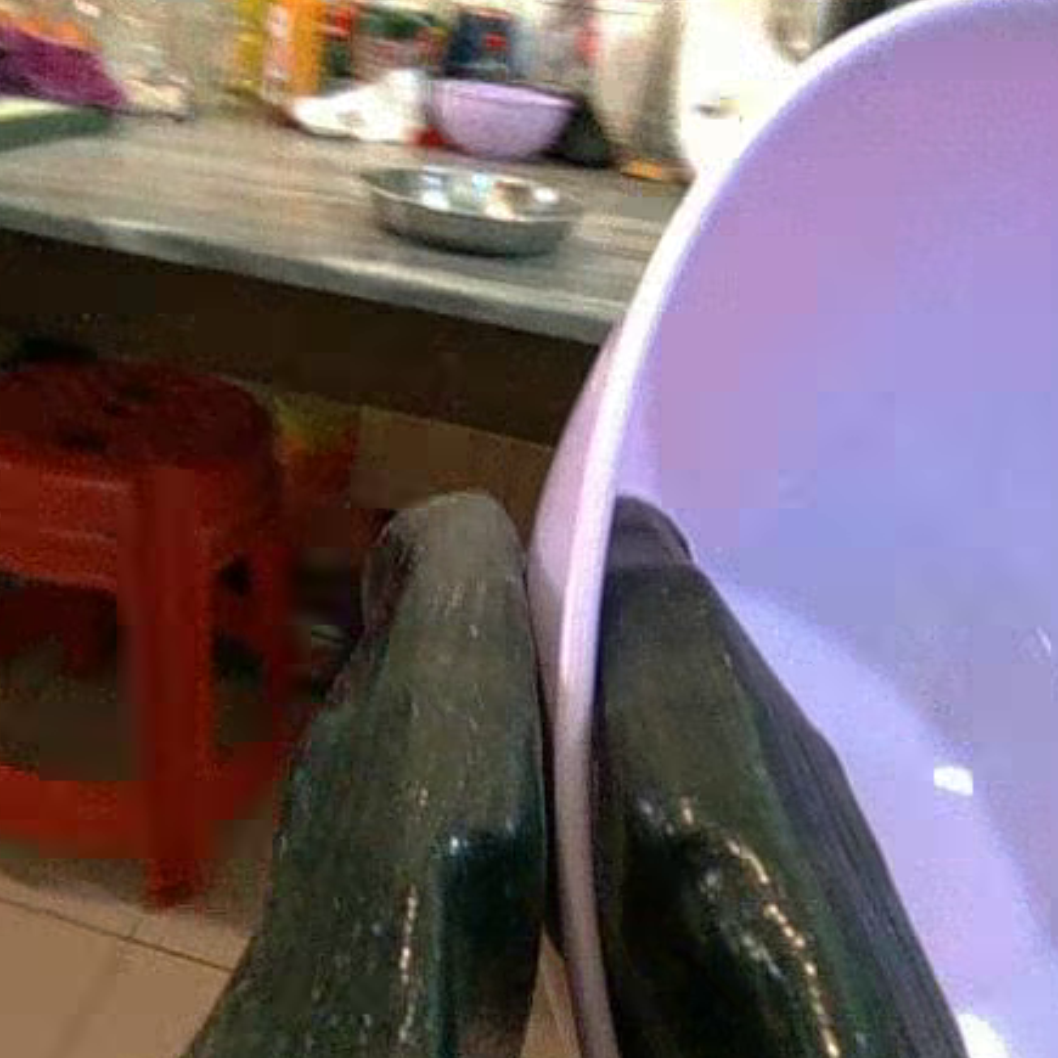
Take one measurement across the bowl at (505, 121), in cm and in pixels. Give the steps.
True size ≈ 13.5 cm
Edges: (435, 113), (563, 129)
Size in the image = √((563 - 435)² + (129 - 113)²) = 129 px
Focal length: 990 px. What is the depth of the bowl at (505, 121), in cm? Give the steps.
Depth = focal length × true size / size in the image = 990 × 13.5 / 129 = 103.6 cm
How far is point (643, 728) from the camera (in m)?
0.062
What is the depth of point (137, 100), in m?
0.940
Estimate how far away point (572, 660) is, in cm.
6.7
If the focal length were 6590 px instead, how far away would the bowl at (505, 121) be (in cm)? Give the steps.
Depth = focal length × true size / size in the image = 6590 × 13.5 / 129 = 689.7 cm
